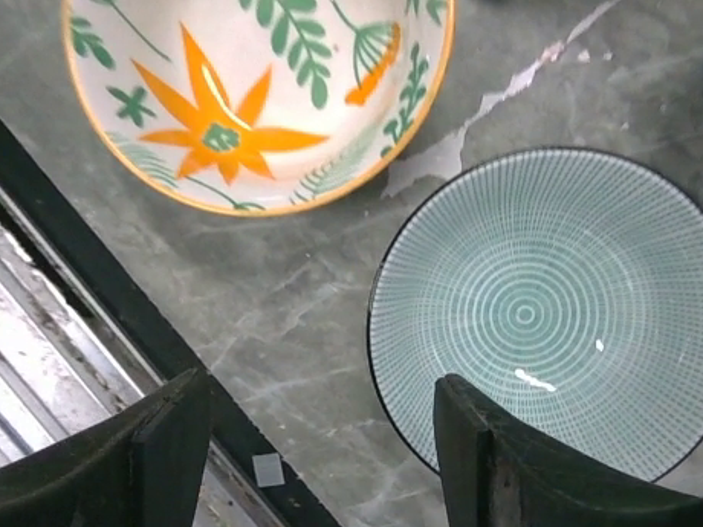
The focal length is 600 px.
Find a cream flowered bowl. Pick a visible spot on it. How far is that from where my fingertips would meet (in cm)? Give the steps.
Where the fingertips would meet: pixel (332, 378), depth ≈ 14.9 cm
Cream flowered bowl: pixel (257, 78), depth ≈ 22.7 cm
Ahead = object depth − fingertip depth = 22.7 − 14.9 = 7.8 cm
Right of the fingertips ≈ -3.0 cm
Down from the fingertips ≈ -10.5 cm
Total distance = √(ahead² + right² + down²) = √(7.8² + (-3.0)² + (-10.5)²) = 13.4 cm
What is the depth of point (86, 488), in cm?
7.9
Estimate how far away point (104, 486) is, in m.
0.083
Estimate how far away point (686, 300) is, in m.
0.193
